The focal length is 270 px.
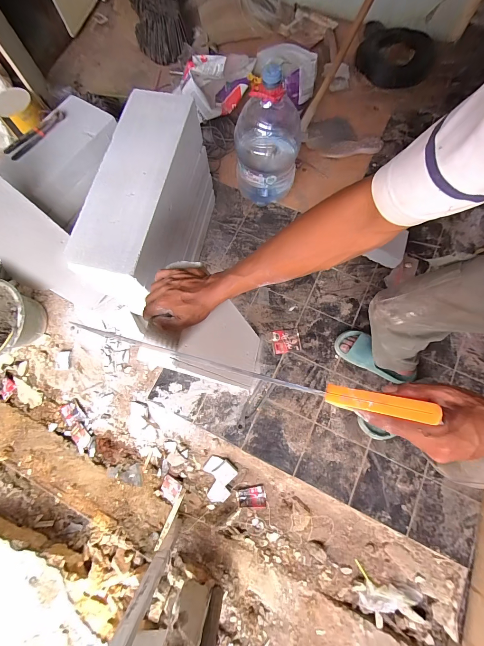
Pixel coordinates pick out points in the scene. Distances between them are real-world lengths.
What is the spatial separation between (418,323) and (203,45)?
182.5 cm

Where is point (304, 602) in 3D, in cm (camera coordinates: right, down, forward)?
(22.4, 99.2, 97.1)

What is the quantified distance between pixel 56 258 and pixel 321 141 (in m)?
1.287

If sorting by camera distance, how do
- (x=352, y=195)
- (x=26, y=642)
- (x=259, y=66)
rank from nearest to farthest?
(x=352, y=195), (x=26, y=642), (x=259, y=66)

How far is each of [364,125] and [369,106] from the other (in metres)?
0.099

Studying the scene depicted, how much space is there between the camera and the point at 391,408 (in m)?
0.303

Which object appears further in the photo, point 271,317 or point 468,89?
point 468,89

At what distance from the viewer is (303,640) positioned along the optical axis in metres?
0.941

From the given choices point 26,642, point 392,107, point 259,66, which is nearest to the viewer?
point 26,642

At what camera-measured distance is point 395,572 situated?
37.84 inches

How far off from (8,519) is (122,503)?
398 mm

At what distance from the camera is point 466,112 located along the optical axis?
0.688 ft

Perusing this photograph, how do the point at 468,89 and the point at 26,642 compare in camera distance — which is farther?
the point at 468,89

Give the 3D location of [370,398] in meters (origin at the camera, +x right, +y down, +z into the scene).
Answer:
(0.150, 0.088, 0.318)

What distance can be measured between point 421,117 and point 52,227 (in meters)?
1.777

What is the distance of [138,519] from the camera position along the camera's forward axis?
1.048 meters

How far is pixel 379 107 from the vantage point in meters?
1.382

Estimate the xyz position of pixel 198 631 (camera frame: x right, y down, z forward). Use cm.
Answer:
(-11.1, 78.7, 69.7)

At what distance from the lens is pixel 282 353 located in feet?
3.468

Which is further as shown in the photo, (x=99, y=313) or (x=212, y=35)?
(x=212, y=35)

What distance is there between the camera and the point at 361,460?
955mm

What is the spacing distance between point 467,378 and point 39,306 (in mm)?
1716

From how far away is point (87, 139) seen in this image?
89.2cm
